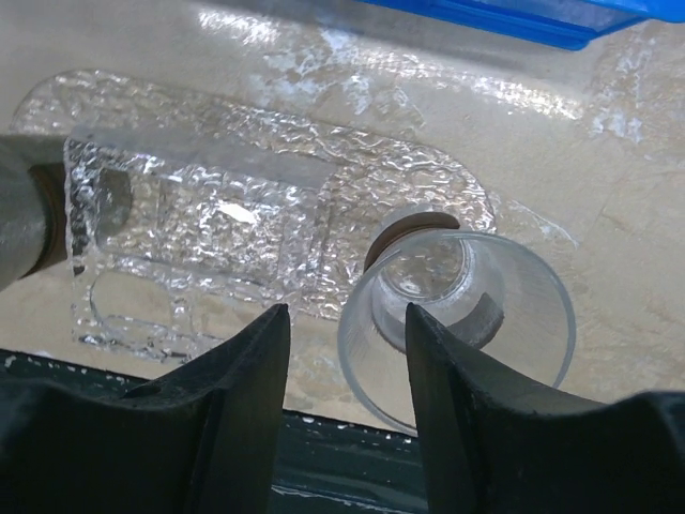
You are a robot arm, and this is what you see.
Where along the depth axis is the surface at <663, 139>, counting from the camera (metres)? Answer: 0.230 meters
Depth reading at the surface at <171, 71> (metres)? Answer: 0.231 meters
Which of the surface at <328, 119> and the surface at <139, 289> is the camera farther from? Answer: the surface at <139, 289>
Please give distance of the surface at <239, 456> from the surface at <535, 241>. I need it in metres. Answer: 0.221 meters
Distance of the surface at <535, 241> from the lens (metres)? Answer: 0.251 meters
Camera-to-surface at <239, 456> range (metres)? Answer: 0.081 meters
